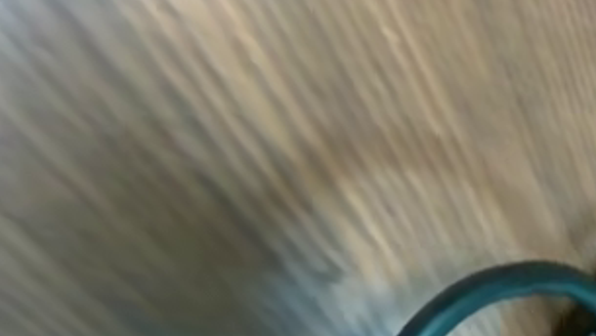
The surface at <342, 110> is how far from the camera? 10.6cm
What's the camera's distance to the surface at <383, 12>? 10.5cm
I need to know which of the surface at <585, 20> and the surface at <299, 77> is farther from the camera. the surface at <585, 20>
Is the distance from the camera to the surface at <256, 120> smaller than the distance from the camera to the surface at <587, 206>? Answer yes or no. yes
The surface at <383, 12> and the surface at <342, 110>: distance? 1.7cm
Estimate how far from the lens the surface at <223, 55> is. 9.6cm
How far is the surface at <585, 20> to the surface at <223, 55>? 7.3cm
